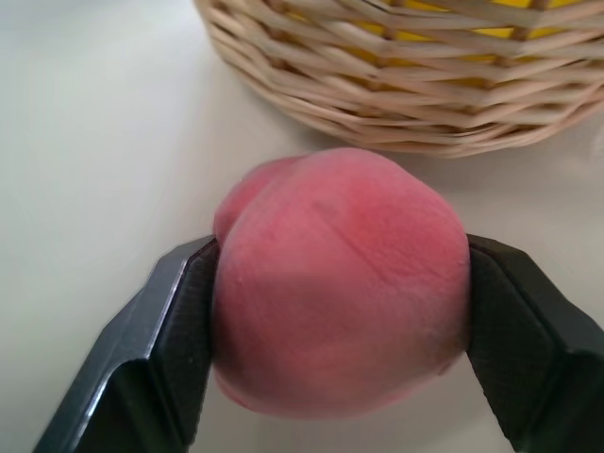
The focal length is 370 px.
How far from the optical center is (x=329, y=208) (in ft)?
0.24

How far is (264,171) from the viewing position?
3.70 inches

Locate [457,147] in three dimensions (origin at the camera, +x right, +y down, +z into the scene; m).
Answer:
(0.055, -0.027, 0.129)

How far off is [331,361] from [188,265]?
34 millimetres

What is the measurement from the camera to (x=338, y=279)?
70 mm

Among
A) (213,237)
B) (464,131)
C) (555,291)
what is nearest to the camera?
(555,291)

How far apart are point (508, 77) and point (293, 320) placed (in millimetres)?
89

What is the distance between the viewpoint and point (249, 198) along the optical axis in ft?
0.29

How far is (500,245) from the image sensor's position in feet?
0.26

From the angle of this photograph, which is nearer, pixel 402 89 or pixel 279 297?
pixel 279 297

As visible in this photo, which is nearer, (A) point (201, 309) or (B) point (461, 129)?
(A) point (201, 309)

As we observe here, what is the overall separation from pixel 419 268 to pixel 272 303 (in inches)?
1.18

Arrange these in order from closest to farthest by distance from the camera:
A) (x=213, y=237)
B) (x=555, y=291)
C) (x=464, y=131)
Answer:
(x=555, y=291)
(x=213, y=237)
(x=464, y=131)

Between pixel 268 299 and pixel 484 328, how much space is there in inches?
1.73

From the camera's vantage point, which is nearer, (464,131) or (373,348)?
(373,348)

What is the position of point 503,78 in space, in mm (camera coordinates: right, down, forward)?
(57, -41, 102)

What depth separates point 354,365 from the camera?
0.07 metres

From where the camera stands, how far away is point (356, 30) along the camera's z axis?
0.10 metres

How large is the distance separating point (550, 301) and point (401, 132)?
7.5cm

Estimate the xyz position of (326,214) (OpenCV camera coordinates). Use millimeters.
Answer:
(6, -2, 73)

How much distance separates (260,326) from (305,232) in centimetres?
2.0

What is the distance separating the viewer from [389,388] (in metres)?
0.08

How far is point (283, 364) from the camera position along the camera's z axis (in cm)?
7.1
